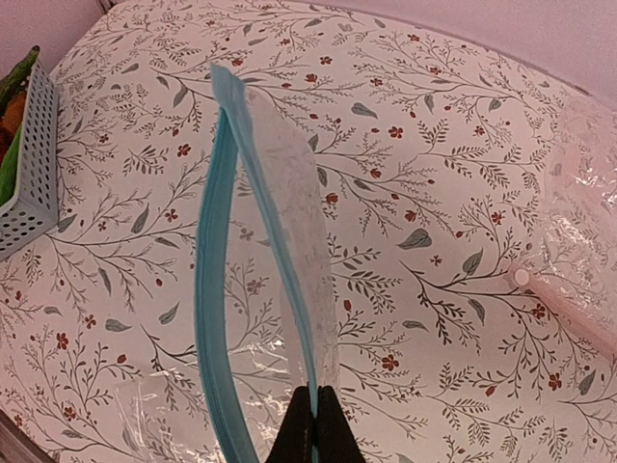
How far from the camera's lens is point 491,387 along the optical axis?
24.3cm

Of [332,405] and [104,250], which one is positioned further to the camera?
[104,250]

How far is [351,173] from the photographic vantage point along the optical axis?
32.4 centimetres

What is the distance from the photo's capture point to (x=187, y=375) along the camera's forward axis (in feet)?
0.838

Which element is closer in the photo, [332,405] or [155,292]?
[332,405]

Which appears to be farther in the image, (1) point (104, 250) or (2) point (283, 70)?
(2) point (283, 70)

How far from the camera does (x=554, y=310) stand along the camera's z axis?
25.9 centimetres

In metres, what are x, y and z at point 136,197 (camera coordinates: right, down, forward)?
(-0.187, -0.035, 0.321)

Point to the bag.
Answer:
[280, 193]

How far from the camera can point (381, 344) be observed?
0.865 ft

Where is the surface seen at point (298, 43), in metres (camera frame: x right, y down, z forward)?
(-0.016, -0.256, 0.404)

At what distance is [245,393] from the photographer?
25.2 cm

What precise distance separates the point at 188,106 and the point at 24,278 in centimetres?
29.5

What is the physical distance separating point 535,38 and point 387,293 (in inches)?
18.29

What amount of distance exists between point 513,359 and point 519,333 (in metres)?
0.026

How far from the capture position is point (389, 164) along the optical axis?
0.327m

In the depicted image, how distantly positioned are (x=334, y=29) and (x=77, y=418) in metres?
0.578

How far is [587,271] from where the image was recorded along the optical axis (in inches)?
10.89
